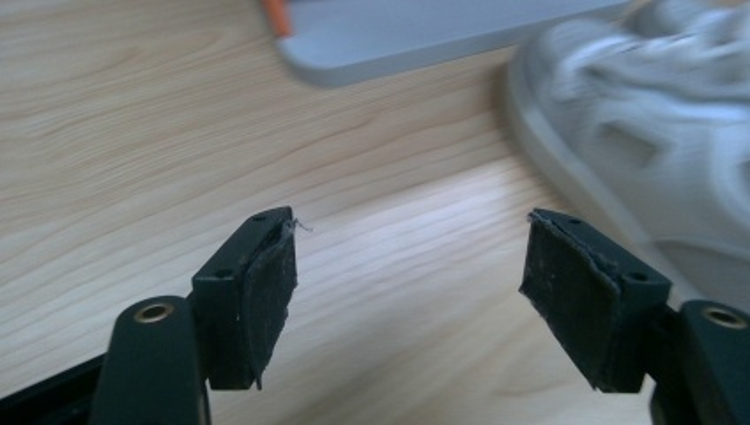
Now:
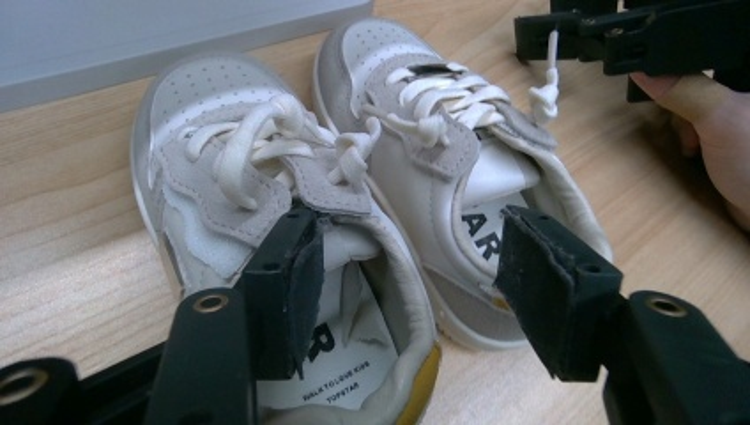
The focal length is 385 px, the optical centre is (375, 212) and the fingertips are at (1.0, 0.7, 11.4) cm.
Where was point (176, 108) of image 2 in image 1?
[586, 41]
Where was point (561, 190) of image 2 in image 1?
out of view
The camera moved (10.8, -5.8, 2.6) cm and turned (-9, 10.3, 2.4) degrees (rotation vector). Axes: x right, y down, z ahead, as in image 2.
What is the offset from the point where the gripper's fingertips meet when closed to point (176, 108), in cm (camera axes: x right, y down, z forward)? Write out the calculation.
Match in image 1: (586, 41)
Lens distortion: small
Corrected for the turn = (586, 41) rotated by (9, -10.3, -2.4) degrees = (508, -28)
Disparity in x = 508 - 176 = 332 px
Pixels from centre = 508 - 375 = 133 px
Depth = (focal length * move right - pixels from centre * move ahead) / disparity = (385 * 10.8 - 133 * 2.6) / 332 = (4158 - 345.8) / 332 = 3812.2 / 332 = 11.5 cm
Right of the camera = (x - centre x) * depth / focal length = (176 - 375) * 11.5 / 385 = -5.9 cm
Down from the camera = (y - centre y) * depth / focal length = (108 - 212) * 11.5 / 385 = -3.1 cm
From the fingertips = (right, down, depth) - fingertips = (-5.9, -3.1, 11.5) - (1.0, 0.7, 11.4) = (-6.9, -3.8, 0.1) cm
Between the fingers? no
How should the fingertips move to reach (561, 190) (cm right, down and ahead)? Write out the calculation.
Match in image 1: out of view, so can't triangulate
Depth: about 12.5 cm
Right of the camera = (x - centre x) * depth / focal length = (561 - 375) * 12.5 / 385 = 6.0 cm
Down from the camera = (y - centre y) * depth / focal length = (190 - 212) * 12.5 / 385 = -0.7 cm
From the fingertips = (right, down, depth) - fingertips = (6.0, -0.7, 12.5) - (1.0, 0.7, 11.4) = (5.0, -1.4, 1.1) cm
Between the fingers? no
